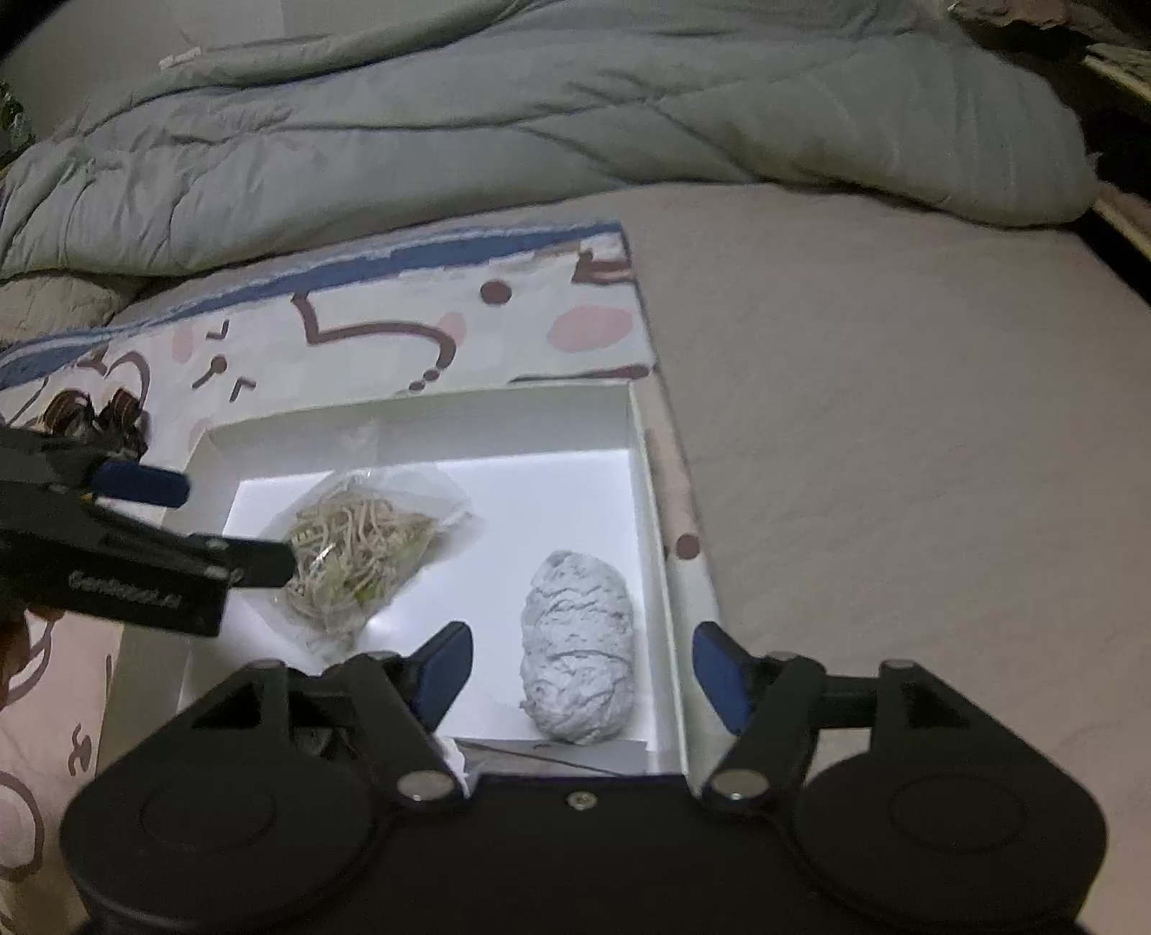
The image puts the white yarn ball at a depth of 20.0 cm.
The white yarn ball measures 4.5 cm across.
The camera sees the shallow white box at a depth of 28.6 cm.
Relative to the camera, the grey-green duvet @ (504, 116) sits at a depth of 47.9 cm.
